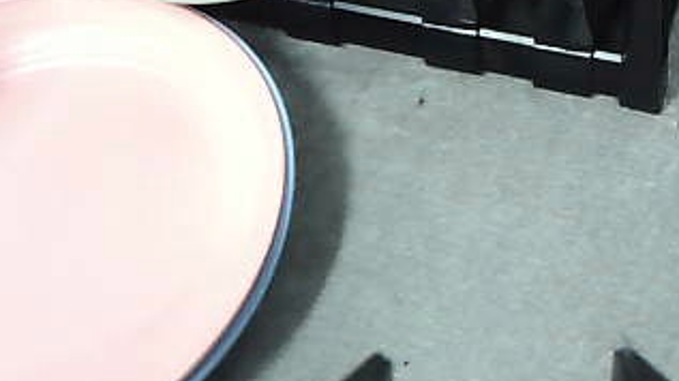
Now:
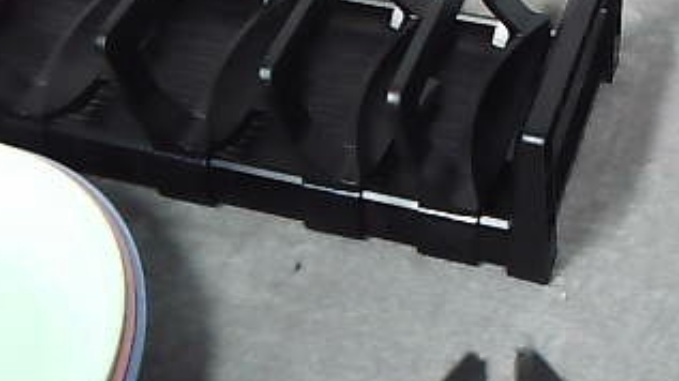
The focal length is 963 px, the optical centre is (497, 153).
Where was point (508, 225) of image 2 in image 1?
[621, 59]
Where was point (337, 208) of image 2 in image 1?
[455, 46]
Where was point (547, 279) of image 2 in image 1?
[658, 108]
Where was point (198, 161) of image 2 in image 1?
[322, 4]
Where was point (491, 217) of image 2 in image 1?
[605, 51]
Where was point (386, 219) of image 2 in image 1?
[503, 55]
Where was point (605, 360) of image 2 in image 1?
out of view
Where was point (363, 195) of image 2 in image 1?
[480, 33]
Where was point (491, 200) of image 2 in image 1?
[603, 33]
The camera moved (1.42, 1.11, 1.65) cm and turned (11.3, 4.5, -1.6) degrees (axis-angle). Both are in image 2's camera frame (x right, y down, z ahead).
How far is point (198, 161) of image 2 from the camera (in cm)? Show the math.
Same point in image 1: (322, 4)
Lens distortion: small
Corrected for the turn = (322, 4) rotated by (-11.3, -4.5, 1.6) degrees = (246, 188)
Disparity in x = 246 - 198 = 48 px
Pixels from centre = 246 - 497 = -251 px
Depth = (focal length * move right - pixels from centre * move ahead) / disparity = (963 * 1.42 - (-251) * 1.65) / 48 = (1367.46 - (-414.15)) / 48 = 1781.61 / 48 = 37.1 cm
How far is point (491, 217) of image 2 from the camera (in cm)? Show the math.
Same point in image 1: (605, 51)
Lens distortion: small
Corrected for the turn = (605, 51) rotated by (-11.3, -4.5, 1.6) degrees = (529, 244)
Disparity in x = 529 - 491 = 38 px
Pixels from centre = 529 - 497 = 32 px
Depth = (focal length * move right - pixels from centre * move ahead) / disparity = (963 * 1.42 - 32 * 1.65) / 38 = (1367.46 - 52.8) / 38 = 1314.66 / 38 = 34.6 cm
